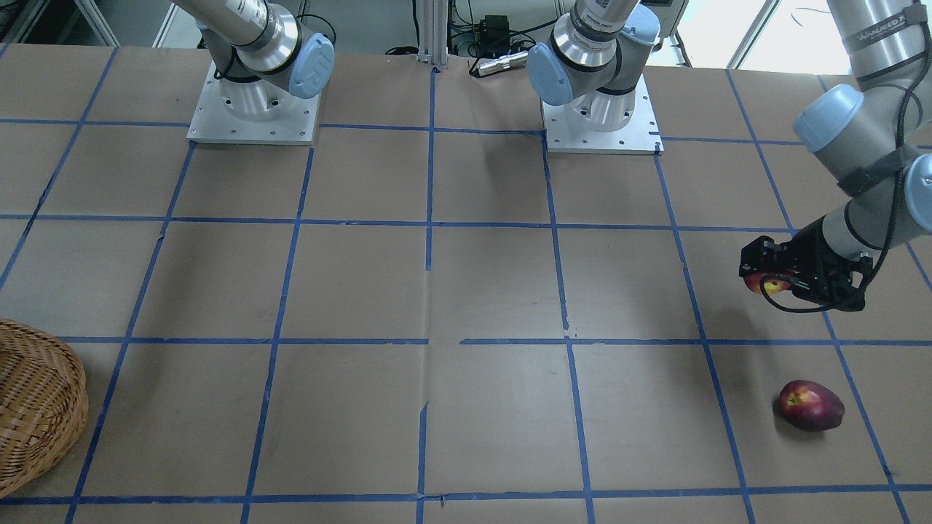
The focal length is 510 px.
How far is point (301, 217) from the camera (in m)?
0.967
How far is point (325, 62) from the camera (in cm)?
91.6
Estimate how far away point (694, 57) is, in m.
2.240
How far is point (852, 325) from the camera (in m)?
0.903
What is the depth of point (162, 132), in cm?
105.1
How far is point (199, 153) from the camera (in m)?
1.035
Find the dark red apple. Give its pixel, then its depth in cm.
(811, 405), 76.1 cm
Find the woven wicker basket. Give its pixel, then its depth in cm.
(44, 398), 76.0 cm
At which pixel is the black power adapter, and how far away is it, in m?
(494, 28), 2.233 m
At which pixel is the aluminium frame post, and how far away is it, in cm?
(432, 14), 108.6 cm
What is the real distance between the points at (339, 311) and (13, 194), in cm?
67.4
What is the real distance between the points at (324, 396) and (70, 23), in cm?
265.3
